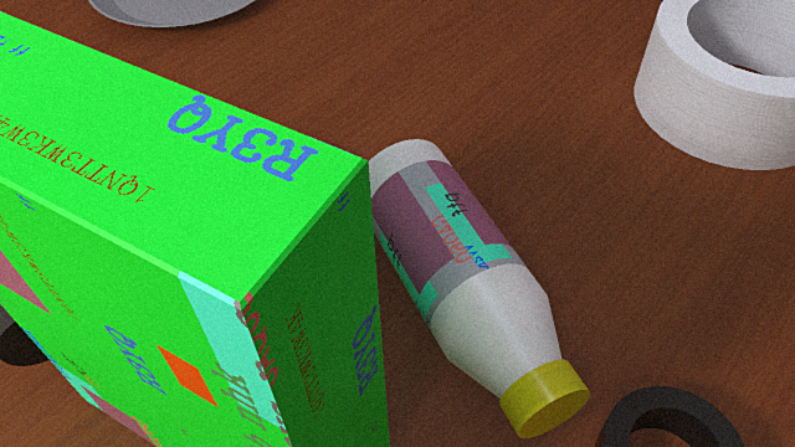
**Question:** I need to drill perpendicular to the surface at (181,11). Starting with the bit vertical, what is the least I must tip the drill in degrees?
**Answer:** 0 degrees

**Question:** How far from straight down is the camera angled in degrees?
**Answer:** 40 degrees

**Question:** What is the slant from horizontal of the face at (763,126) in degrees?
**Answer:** 90 degrees

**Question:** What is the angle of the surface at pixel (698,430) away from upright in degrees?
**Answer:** 0 degrees

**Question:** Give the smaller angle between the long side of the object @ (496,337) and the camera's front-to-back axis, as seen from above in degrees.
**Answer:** 24 degrees

